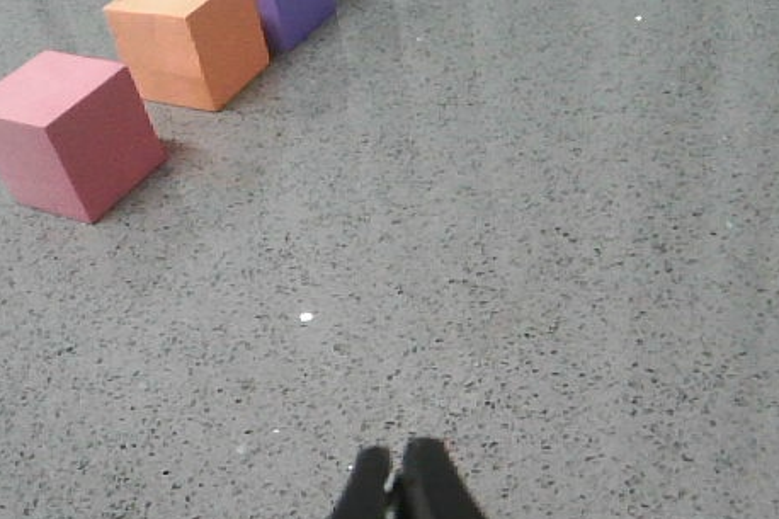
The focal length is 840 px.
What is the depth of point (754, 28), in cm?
48.0
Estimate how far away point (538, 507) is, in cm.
28.1
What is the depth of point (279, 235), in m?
0.40
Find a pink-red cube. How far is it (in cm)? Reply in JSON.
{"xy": [65, 128], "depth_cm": 40.1}
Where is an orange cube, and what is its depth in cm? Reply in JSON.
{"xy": [186, 26], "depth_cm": 45.7}
